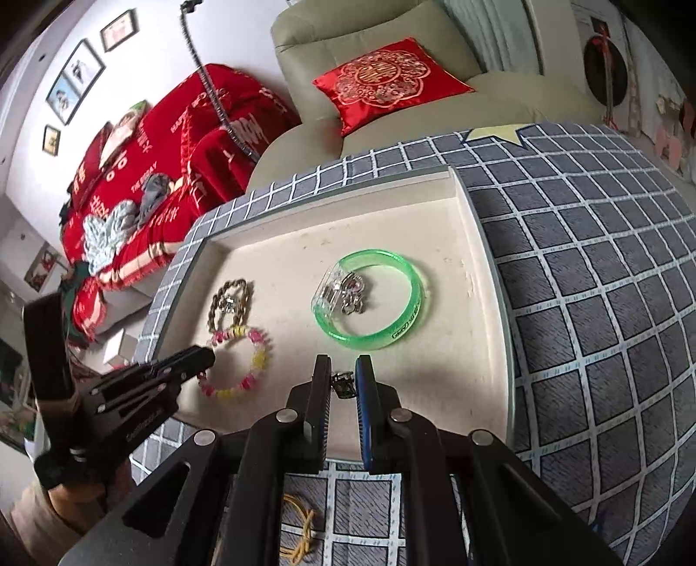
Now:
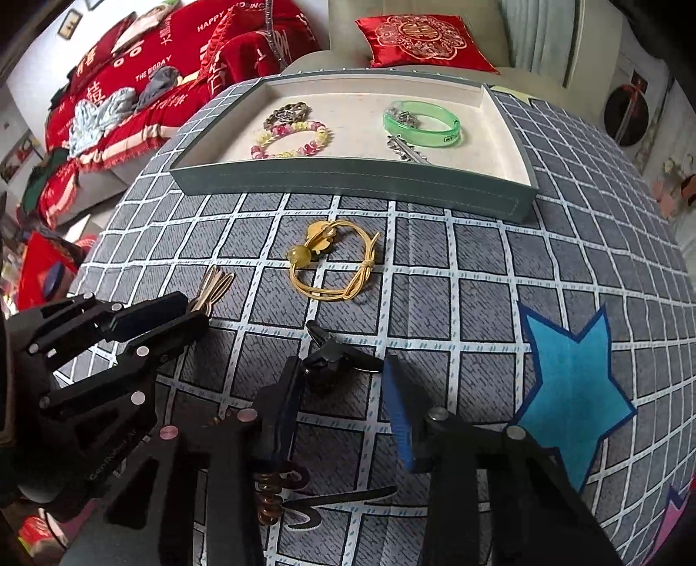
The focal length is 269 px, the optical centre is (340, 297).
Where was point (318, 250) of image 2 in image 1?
hidden
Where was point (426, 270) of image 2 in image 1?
[368, 537]
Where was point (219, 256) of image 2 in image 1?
hidden
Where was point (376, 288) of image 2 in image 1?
[323, 550]
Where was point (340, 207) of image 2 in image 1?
hidden
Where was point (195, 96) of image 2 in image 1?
[186, 208]
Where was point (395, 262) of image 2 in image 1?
[338, 529]
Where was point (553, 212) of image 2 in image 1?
[559, 396]
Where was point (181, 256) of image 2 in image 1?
hidden
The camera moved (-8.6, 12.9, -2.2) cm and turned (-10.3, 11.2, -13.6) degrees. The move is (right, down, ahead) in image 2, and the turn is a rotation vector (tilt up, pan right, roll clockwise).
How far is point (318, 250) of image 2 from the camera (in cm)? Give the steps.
Match in image 1: hidden, so can't triangulate
Estimated depth ≈ 15.7 cm
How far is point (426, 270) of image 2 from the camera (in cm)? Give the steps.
Match in image 1: (368, 537)
Lens distortion: too large to triangulate
Estimated depth ≈ 14.8 cm
